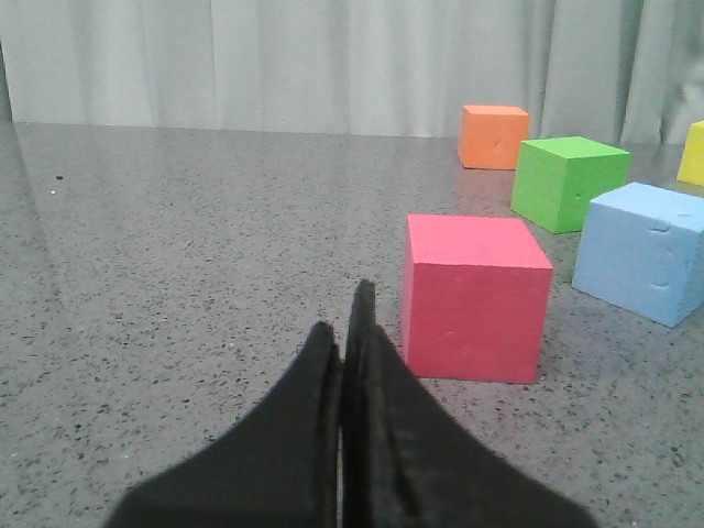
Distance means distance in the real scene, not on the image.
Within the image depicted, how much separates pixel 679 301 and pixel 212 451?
0.304 meters

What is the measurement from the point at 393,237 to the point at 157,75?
1.589 feet

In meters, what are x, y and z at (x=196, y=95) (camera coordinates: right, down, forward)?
(-0.214, -0.197, 0.740)

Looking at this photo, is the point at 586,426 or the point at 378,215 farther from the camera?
the point at 378,215

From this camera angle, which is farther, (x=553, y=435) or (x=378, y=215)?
(x=378, y=215)

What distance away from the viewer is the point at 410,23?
0.701 meters

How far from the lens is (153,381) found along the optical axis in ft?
0.817

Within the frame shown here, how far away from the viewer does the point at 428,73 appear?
2.367 feet

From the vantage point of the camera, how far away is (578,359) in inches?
10.75

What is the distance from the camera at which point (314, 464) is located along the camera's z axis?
6.1 centimetres

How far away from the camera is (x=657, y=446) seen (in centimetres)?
21.9

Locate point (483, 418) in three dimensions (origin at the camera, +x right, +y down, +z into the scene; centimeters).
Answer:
(5.6, 7.6, 23.2)

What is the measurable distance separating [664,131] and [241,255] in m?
0.647

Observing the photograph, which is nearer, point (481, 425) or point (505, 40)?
point (481, 425)

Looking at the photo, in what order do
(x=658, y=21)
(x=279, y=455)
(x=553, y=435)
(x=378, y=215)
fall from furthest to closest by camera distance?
(x=658, y=21) > (x=378, y=215) > (x=553, y=435) > (x=279, y=455)

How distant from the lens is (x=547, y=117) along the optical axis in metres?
0.730

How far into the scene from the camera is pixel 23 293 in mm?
322

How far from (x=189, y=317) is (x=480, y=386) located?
159 mm

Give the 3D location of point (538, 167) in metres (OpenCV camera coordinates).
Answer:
(0.149, -0.058, 0.435)

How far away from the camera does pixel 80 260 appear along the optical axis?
0.364 metres

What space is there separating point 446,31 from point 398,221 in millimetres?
367

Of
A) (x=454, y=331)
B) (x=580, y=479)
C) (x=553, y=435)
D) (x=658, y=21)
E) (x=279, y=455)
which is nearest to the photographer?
(x=279, y=455)

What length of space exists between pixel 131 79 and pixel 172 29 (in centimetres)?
9.1
